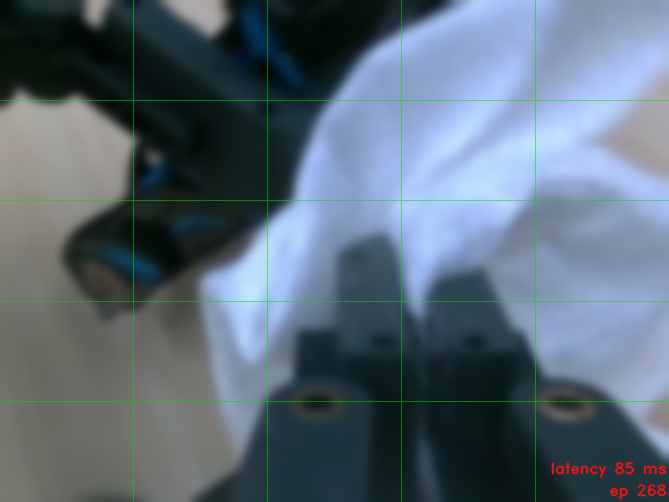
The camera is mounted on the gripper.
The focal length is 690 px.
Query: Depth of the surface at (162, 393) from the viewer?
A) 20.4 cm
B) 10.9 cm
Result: A
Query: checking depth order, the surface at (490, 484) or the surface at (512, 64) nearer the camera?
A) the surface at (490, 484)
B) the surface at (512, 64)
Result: A
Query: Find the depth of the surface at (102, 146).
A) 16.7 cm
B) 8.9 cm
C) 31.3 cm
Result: C
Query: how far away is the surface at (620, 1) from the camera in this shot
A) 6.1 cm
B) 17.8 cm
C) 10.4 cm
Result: C
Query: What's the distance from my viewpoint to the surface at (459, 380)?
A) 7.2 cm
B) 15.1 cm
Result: A
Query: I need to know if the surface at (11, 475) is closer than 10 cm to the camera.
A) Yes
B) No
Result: B
